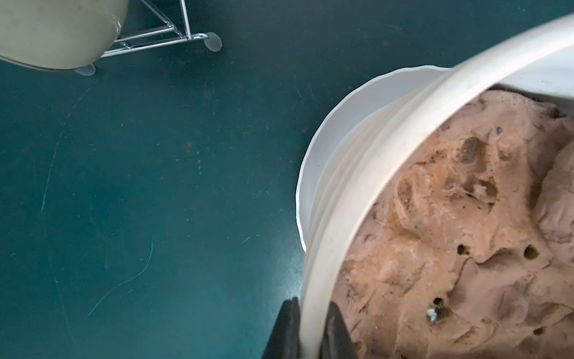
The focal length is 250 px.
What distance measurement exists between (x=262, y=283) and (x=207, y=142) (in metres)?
0.14

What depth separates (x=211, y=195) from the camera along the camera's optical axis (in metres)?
0.25

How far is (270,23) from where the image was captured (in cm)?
22.1

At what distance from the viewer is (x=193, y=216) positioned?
0.837 ft

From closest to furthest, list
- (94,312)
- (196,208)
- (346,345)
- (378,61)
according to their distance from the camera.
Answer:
(346,345)
(378,61)
(196,208)
(94,312)

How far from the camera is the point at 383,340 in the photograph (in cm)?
11.1

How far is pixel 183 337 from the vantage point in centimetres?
27.5

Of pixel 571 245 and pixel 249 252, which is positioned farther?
pixel 249 252

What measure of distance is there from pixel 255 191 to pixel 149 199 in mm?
103

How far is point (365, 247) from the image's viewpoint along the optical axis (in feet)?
0.35

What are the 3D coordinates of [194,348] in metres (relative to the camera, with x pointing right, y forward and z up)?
(-0.095, 0.276, -0.164)

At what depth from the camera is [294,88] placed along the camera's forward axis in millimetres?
227

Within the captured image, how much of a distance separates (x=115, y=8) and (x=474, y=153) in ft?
0.70

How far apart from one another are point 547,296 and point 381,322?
7.9 cm

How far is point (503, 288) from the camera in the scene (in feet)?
0.34

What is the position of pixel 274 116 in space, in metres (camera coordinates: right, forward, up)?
(-0.011, 0.232, 0.055)

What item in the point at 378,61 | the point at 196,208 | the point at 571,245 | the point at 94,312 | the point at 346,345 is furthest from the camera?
the point at 94,312

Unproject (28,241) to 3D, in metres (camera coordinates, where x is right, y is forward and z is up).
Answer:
(-0.253, 0.277, -0.057)

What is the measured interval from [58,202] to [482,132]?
0.35 meters

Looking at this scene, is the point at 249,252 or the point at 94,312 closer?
the point at 249,252

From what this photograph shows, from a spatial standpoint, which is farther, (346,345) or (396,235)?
(396,235)

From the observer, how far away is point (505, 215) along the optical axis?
101mm

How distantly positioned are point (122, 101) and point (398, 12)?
259 millimetres
